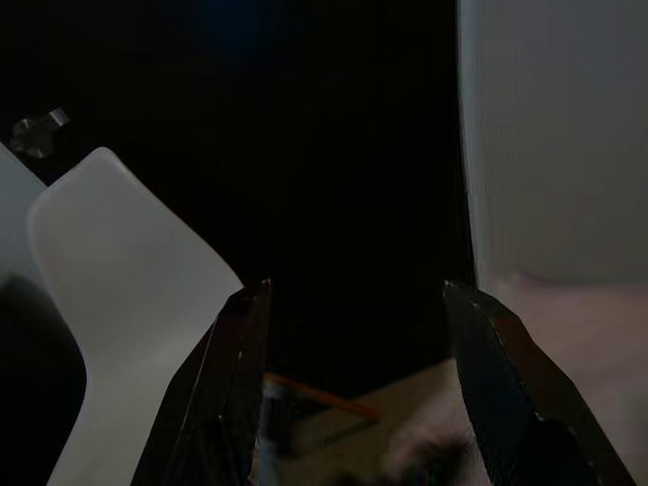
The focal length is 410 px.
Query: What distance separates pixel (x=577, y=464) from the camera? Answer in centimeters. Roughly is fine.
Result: 7
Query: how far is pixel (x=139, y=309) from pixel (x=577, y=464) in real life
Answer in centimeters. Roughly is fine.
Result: 81
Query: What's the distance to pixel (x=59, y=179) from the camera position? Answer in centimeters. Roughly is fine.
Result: 74
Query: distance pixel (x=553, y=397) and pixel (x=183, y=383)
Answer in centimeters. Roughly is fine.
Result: 7
